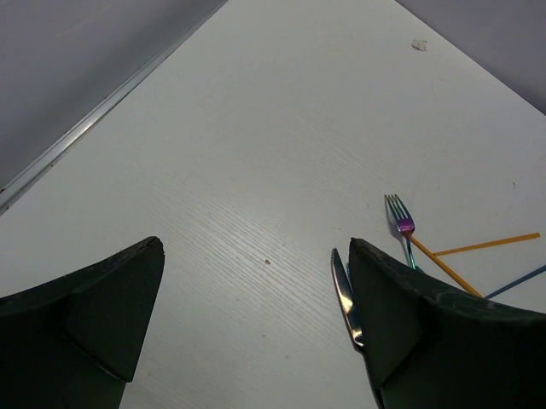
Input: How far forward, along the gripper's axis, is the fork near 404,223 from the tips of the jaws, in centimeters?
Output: Looks like 17.2 cm.
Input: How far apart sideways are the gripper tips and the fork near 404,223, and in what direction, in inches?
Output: 7.1 in right.
